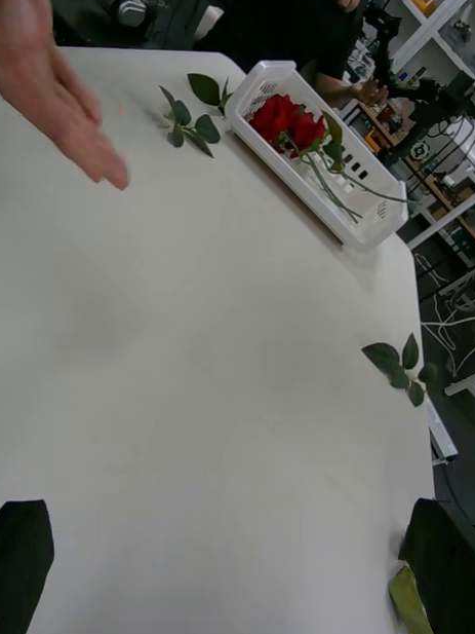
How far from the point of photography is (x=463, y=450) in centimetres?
243.7

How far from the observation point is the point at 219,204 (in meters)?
0.547

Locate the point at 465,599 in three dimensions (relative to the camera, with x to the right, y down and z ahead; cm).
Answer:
(4.6, 5.8, 8.2)

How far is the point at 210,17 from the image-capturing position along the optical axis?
55.21 inches

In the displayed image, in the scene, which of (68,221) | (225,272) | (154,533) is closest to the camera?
(154,533)

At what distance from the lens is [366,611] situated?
0.330 m

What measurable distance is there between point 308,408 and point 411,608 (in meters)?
0.189

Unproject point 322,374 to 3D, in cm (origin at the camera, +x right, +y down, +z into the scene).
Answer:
(10.1, 6.8, 48.0)

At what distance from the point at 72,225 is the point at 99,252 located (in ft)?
0.108

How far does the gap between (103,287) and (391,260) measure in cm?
76.1

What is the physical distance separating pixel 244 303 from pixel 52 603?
318mm

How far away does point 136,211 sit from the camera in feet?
1.392

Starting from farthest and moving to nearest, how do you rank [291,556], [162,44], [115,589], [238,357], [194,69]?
[162,44] > [194,69] > [238,357] > [291,556] > [115,589]

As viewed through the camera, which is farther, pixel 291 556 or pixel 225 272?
pixel 225 272

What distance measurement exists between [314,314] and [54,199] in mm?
346

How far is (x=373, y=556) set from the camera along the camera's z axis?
369mm

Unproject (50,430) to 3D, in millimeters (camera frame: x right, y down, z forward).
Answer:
(-116, 70, 248)

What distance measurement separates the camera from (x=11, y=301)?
0.911 ft

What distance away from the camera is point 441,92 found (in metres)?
1.003

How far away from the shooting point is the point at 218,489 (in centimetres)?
30.2

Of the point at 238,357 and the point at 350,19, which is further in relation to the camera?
the point at 350,19

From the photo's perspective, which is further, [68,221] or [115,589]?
[68,221]

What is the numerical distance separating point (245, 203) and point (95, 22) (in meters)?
2.039
